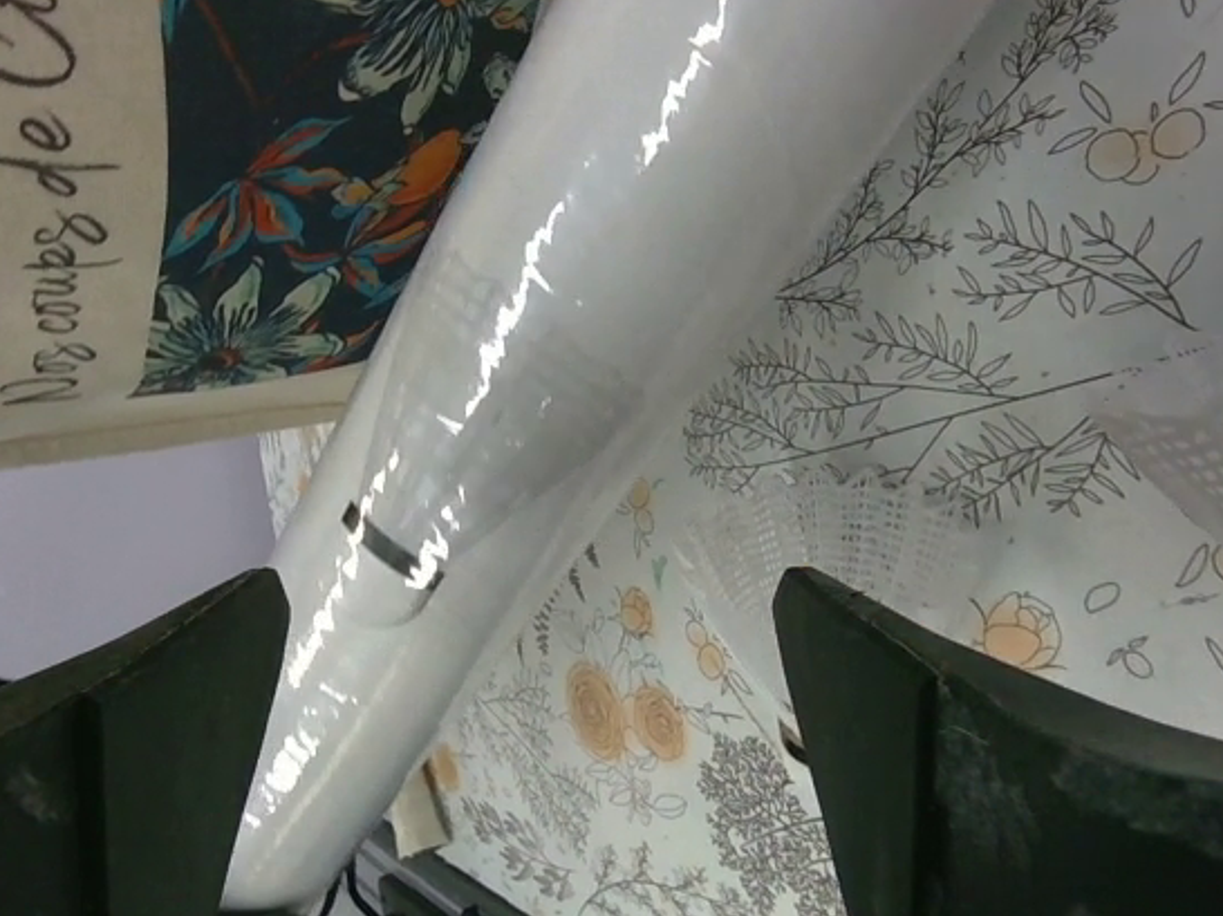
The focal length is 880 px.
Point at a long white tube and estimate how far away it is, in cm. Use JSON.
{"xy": [713, 81], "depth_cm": 13.9}
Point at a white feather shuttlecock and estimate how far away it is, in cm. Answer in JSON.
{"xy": [881, 538], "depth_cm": 21.7}
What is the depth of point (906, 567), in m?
0.21
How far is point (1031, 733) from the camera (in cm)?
7.9
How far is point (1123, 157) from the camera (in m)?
0.16
